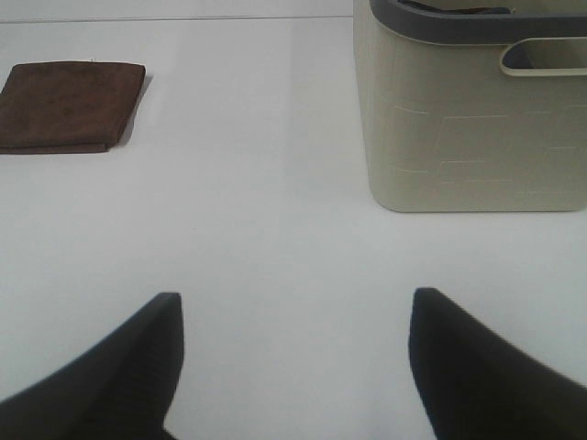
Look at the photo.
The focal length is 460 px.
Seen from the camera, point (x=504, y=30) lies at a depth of 0.284 m.
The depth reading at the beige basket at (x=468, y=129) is 0.356 m.
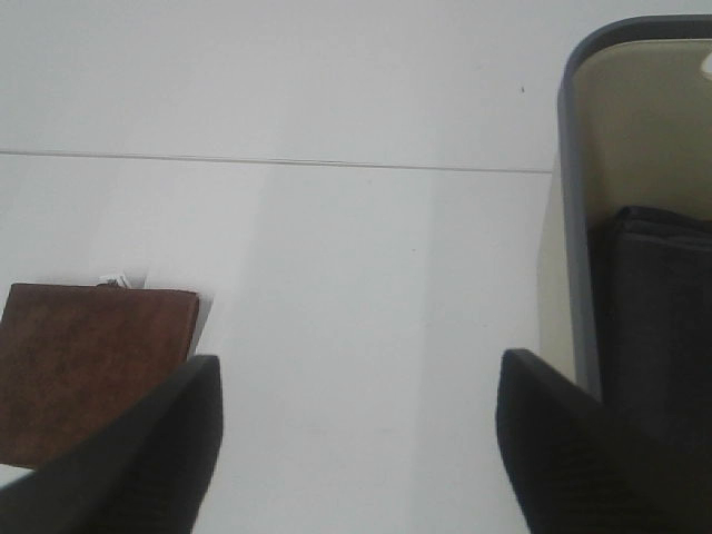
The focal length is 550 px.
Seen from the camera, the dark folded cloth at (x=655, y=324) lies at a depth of 0.382 m.
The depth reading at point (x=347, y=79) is 0.593 m.
